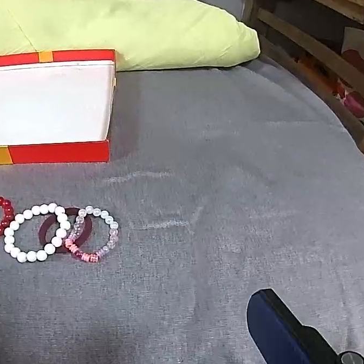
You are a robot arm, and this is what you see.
Input: Depth of the lime-green blanket seen at (41, 26) from the viewer, in cm? Just the number.
Output: 50
Input: How much distance separates the camera from pixel (260, 110), in cm? Just the number.
Output: 52
Input: What is the range offset of pixel (122, 177) behind pixel (99, 221), in cm? Just the number.
Output: 5
Input: The red box seen at (14, 153) or pixel (162, 153): which one is nearer the camera?
Output: red box seen at (14, 153)
Input: Can you tell how far pixel (135, 217) is from the camera, in cm? Just the number.
Output: 32
Input: how far away is pixel (157, 45) from the camera in this shot
Measure in cm. Just the number.
Output: 55
